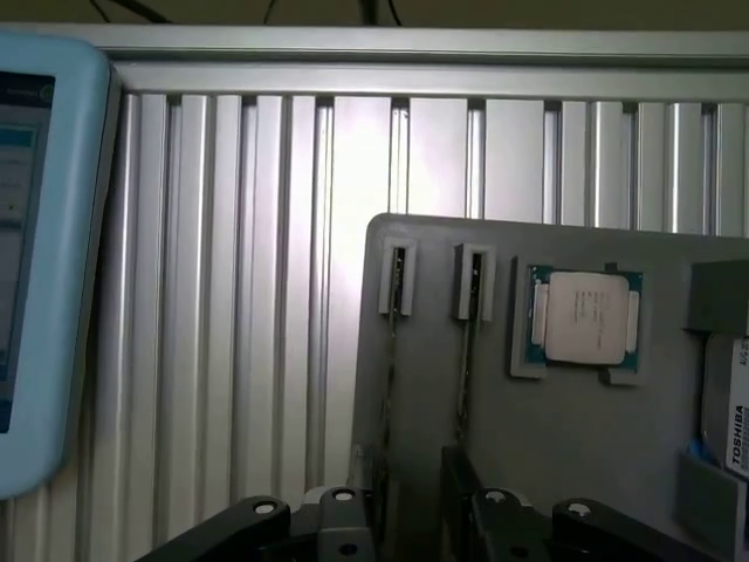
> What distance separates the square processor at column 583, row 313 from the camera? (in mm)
214
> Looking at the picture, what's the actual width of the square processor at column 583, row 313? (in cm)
5.1
